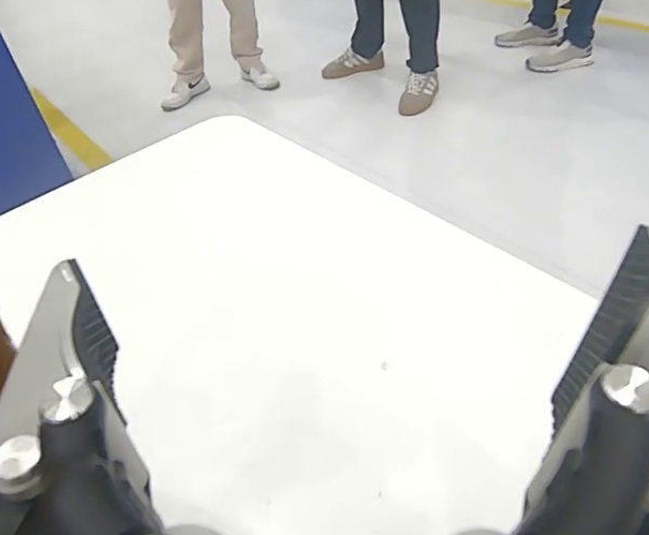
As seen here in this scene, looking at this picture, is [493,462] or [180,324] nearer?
[493,462]

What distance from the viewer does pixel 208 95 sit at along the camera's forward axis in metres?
2.49

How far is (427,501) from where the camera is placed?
360mm

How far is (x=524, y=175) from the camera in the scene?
5.655 feet

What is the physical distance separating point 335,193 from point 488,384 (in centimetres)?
30.1

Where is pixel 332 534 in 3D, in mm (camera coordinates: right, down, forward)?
(7, 176, 351)

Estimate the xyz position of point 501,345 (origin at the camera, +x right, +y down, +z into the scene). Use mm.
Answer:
(155, 65, 445)

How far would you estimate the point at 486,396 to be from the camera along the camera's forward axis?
413 mm

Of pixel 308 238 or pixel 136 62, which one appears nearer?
pixel 308 238

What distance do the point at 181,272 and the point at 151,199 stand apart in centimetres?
15.6

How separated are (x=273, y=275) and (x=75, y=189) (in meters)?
0.35

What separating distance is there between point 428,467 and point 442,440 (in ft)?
0.08

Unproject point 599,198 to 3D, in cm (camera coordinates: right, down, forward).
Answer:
(87.3, -22.1, 159.7)

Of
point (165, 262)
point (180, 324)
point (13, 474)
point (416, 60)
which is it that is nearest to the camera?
point (13, 474)

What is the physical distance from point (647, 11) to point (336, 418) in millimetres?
3041

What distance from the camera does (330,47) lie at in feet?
9.16

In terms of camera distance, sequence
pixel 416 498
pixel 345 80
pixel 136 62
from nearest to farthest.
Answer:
pixel 416 498 → pixel 345 80 → pixel 136 62

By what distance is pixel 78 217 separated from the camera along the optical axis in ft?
2.10

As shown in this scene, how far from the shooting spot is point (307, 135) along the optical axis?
2.10 metres

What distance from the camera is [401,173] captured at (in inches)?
71.71

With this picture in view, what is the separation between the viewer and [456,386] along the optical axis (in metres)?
0.42

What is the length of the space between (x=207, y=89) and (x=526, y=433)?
97.53 inches
